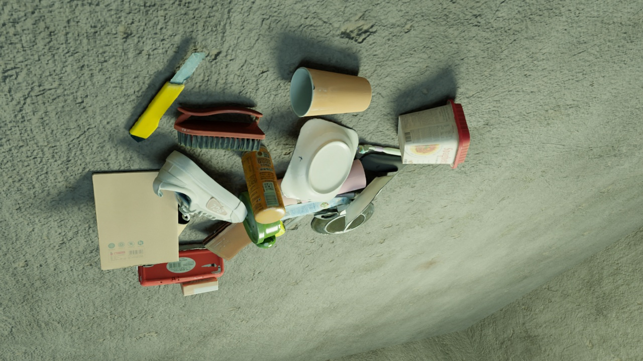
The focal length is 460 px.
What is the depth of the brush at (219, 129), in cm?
76.9
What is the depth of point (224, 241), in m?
1.093
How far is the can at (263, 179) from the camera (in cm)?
86.4
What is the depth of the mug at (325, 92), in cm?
76.4
